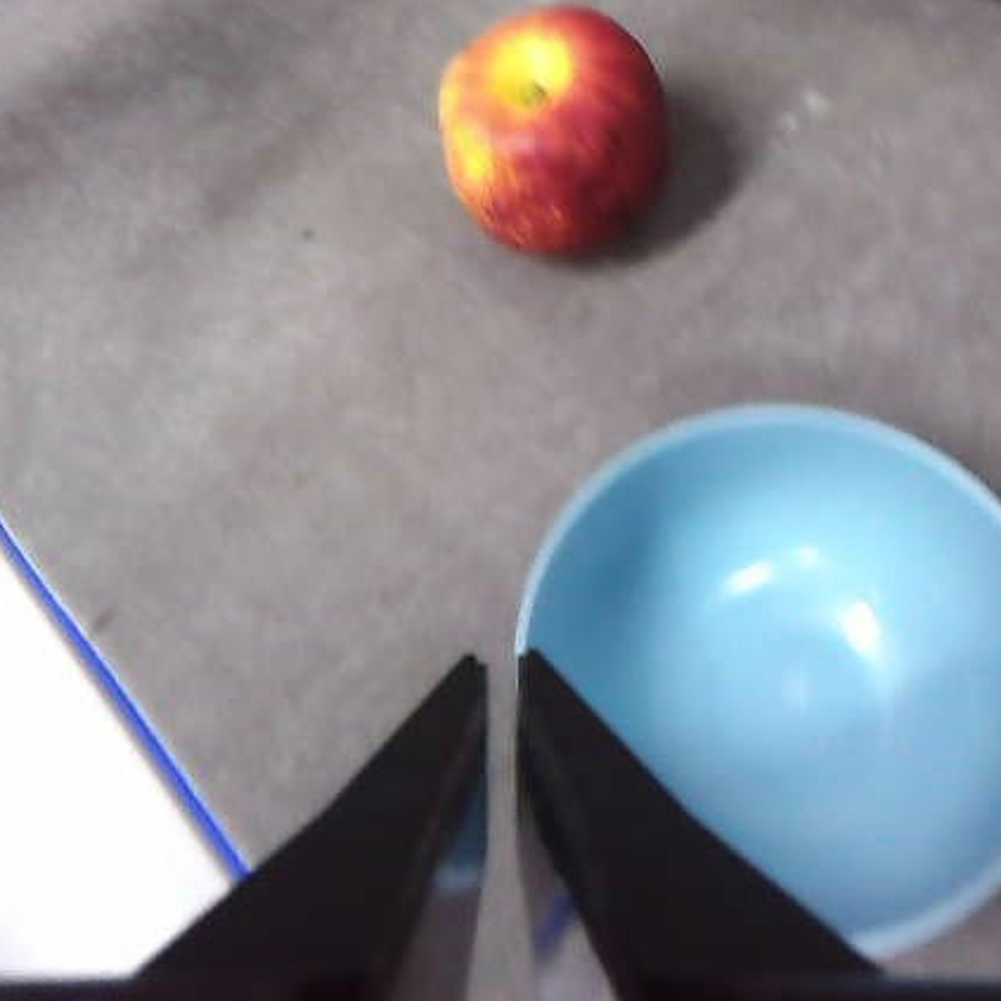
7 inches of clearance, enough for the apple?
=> Yes.
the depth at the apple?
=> 12.6 inches.
